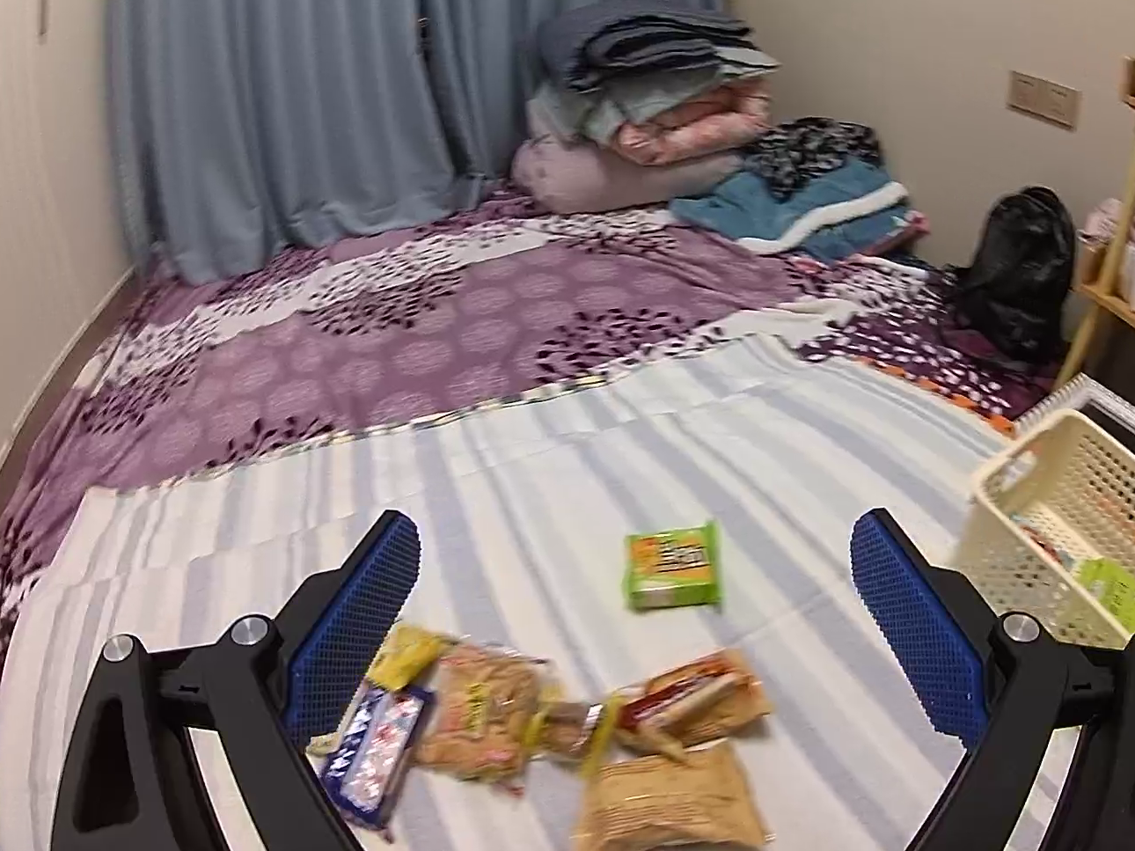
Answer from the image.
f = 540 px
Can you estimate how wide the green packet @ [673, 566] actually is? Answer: Somewhere near 7 centimeters.
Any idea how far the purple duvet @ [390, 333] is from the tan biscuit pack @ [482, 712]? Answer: The distance is about 76 centimeters.
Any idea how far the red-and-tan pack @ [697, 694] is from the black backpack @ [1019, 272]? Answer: ~91 centimeters
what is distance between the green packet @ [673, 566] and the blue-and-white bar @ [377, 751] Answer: It's about 25 centimeters.
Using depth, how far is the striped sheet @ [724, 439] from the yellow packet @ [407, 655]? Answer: Somewhere around 37 centimeters.
